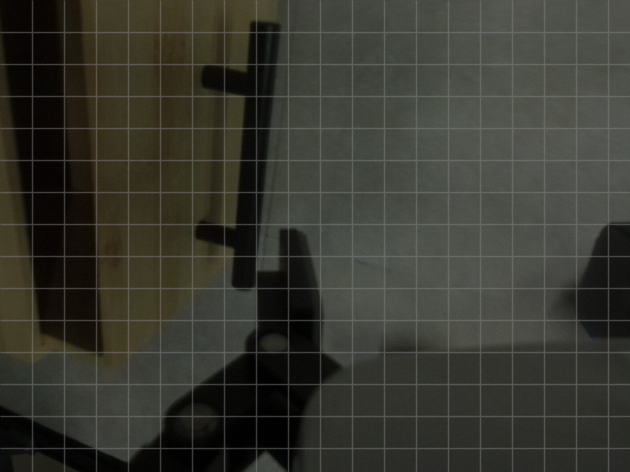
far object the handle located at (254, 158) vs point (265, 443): The handle located at (254, 158)
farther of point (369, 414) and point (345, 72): Point (345, 72)
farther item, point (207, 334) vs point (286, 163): Point (207, 334)
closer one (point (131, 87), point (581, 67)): Point (131, 87)
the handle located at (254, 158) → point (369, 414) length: 153 millimeters
